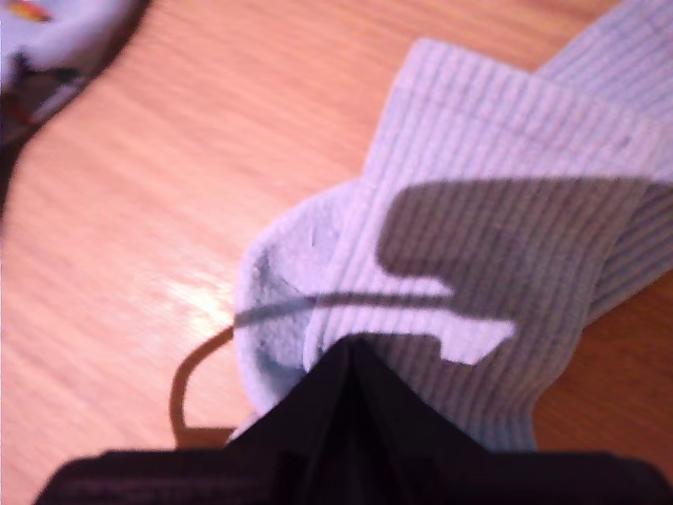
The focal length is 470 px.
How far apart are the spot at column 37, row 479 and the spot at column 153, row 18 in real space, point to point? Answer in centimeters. 14.1 centimetres.
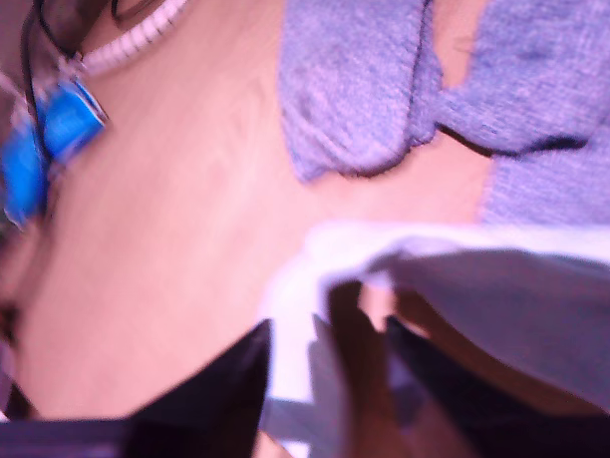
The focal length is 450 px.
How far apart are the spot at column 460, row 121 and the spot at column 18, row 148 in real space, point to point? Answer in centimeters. 38.5 centimetres.
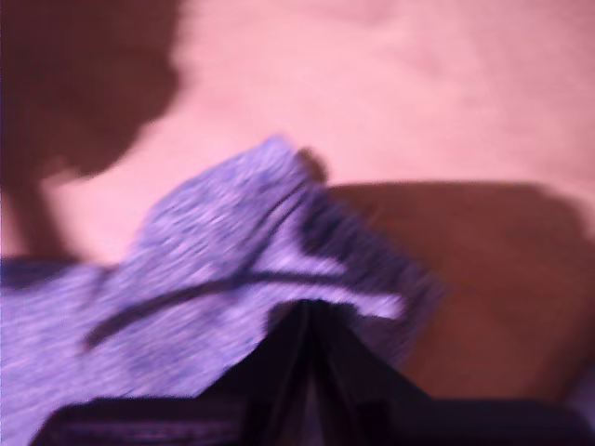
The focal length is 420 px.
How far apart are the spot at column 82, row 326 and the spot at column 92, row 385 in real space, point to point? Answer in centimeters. 1.9 centimetres.
